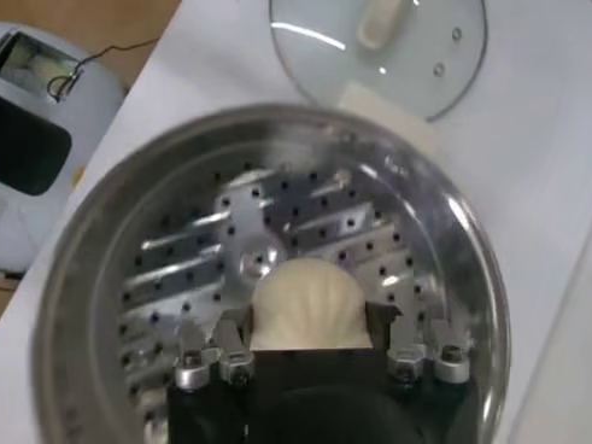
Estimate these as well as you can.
Prompt: How far is the point at x=578, y=422 from where the picture was taken?
Response: 0.484 meters

Prompt: How far is the point at x=358, y=150 from where the picture was taken?
Response: 0.296 meters

Prompt: How far is the point at x=308, y=79 from where the picture was taken?
Response: 0.486 meters

Prompt: How far is the point at x=91, y=30 from where the picture was taken?
Response: 1.185 meters

Prompt: How far is the point at x=150, y=239 from where the picture was taken?
Response: 0.308 meters

Prompt: How far is the point at x=320, y=27 from where the picture was taken?
Response: 0.491 meters

Prompt: What's the distance from my viewpoint to the point at x=384, y=421?
Response: 0.120 meters

Prompt: Q: distance between the point at x=384, y=421 and the point at x=578, y=422?
Response: 0.524 meters

